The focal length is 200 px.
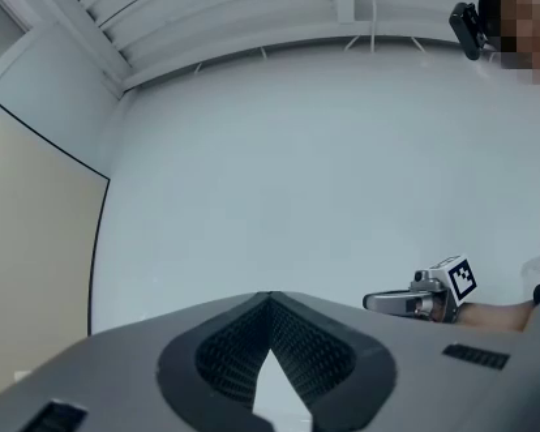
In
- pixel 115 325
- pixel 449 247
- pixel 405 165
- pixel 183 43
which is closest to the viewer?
pixel 449 247

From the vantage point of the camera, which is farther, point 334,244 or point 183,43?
point 183,43

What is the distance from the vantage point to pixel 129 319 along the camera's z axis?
2.610 feet

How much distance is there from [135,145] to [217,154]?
768mm

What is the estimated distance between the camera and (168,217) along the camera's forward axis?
0.91 m

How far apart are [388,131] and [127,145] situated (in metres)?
1.70

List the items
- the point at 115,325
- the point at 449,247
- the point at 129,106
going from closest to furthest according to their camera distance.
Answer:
the point at 449,247
the point at 115,325
the point at 129,106

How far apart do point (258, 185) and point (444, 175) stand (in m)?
0.80

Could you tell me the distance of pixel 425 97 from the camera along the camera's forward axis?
78.6 centimetres

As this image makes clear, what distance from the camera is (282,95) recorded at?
1.00m

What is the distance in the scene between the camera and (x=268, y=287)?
0.70 meters

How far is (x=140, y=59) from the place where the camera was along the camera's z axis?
1304 mm

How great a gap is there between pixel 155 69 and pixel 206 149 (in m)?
1.09

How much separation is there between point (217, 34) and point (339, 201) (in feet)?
5.21

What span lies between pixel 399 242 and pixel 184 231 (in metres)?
0.89

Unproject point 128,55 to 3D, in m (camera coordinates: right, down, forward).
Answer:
(-1.337, -1.474, 1.244)

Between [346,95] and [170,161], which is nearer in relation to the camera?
[346,95]

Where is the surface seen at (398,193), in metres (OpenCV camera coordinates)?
(0.503, -0.079, 0.689)

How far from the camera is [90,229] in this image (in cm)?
96.7

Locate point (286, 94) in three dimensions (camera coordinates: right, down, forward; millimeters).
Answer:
(95, -691, 998)

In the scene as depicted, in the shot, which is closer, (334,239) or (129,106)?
(334,239)

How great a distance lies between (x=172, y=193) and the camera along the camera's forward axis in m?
0.95

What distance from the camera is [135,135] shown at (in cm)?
125.0
